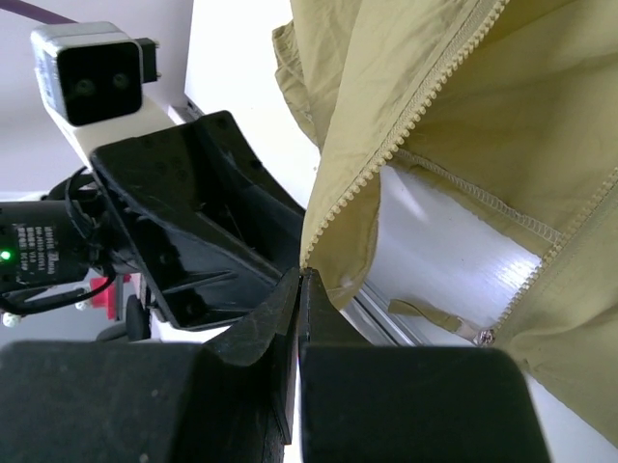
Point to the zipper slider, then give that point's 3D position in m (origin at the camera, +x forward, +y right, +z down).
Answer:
(480, 334), at (0.214, 0.093, 0.060)

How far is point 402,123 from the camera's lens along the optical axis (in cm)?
13.6

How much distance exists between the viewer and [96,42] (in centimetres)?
17.8

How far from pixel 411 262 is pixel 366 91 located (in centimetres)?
13.2

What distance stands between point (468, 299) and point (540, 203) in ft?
0.226

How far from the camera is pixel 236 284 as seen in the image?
17.6 cm

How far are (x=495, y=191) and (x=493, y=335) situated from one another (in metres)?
0.078

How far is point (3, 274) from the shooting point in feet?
0.688

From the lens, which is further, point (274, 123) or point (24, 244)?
point (274, 123)

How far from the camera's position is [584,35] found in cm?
15.8

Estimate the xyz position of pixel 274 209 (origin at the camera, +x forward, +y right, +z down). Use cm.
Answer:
(20.1, -2.3, -1.0)

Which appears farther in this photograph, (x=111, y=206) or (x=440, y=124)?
(x=440, y=124)

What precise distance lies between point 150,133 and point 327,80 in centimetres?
13.0

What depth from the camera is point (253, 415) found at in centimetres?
5.6

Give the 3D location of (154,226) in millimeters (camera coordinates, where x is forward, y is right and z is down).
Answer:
(189, -82, -1)

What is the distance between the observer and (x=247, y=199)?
0.210 metres

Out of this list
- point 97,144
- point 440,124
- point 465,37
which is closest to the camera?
point 465,37

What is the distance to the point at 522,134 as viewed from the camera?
0.613ft
